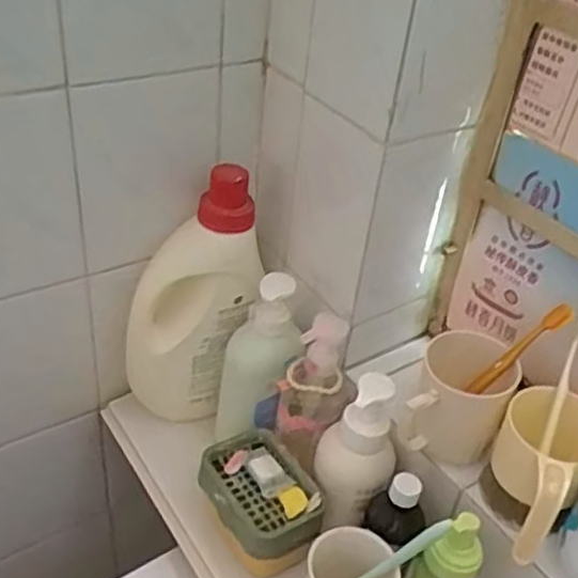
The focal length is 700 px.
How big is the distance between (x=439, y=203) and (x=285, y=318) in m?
0.20

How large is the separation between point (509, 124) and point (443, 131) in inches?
2.35

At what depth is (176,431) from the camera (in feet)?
2.65

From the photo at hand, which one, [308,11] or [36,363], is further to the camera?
[36,363]

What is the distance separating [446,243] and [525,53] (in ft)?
0.68

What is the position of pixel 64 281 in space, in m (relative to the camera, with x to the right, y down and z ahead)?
(-0.227, -0.007, 0.717)

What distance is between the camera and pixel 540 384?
0.61m

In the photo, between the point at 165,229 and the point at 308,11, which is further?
the point at 165,229

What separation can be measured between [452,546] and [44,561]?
0.59m

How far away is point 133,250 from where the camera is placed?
29.48 inches

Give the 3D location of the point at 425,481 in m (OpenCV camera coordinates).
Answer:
(0.126, 0.177, 0.644)

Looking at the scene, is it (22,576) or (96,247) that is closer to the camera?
(96,247)

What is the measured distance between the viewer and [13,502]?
2.771 ft

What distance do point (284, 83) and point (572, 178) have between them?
0.915ft

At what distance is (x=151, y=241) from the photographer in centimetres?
75.8

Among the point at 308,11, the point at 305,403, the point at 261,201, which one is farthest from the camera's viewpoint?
the point at 261,201

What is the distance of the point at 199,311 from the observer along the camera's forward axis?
2.441ft

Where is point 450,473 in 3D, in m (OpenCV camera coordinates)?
(0.149, 0.171, 0.645)

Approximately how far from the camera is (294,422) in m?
0.72

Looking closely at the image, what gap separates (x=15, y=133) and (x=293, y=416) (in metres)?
0.37

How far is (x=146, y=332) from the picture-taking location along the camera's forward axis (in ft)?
2.48

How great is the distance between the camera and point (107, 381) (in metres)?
0.81

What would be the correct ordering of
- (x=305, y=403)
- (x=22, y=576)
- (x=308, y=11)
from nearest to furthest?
(x=308, y=11)
(x=305, y=403)
(x=22, y=576)
